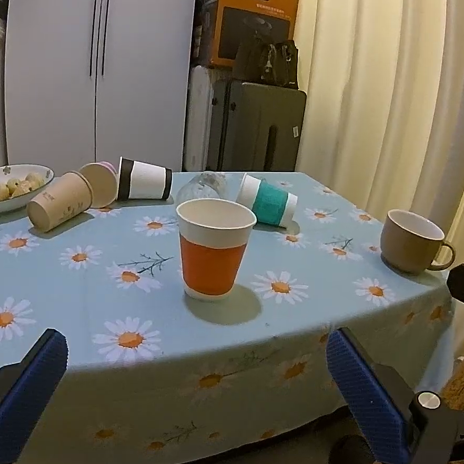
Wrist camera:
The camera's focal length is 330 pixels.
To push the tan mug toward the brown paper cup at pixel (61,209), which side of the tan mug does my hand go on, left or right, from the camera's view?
right
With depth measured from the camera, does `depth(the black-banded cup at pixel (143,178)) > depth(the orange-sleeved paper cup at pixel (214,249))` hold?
yes
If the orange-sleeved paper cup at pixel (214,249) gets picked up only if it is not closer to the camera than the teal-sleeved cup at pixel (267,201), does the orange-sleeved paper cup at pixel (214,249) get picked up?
no
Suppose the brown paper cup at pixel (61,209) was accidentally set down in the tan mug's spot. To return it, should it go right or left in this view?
left
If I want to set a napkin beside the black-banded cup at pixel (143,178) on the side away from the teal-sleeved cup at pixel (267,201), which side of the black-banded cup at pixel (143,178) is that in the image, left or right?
left
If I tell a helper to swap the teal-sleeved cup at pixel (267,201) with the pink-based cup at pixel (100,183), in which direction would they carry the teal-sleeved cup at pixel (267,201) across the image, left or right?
left
